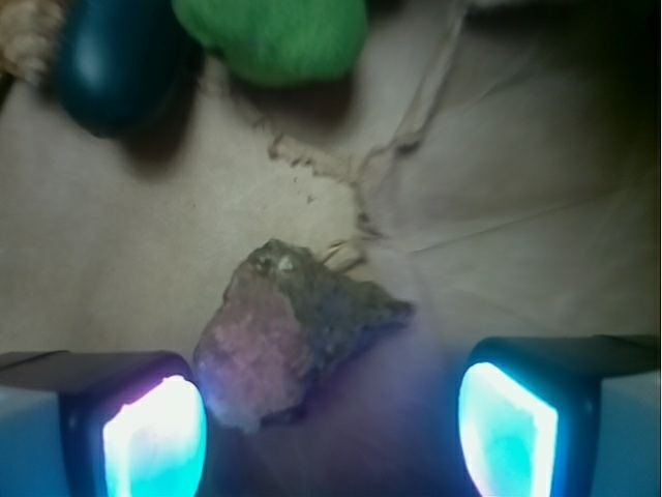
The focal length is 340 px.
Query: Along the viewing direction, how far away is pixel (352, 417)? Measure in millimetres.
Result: About 77 millimetres
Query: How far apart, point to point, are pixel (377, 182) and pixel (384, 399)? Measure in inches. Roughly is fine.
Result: About 2 inches
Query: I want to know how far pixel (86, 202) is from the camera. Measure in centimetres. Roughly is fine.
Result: About 8 centimetres
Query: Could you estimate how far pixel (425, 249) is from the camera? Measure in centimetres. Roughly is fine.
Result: About 8 centimetres
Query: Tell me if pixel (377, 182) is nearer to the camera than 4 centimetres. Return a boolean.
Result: False
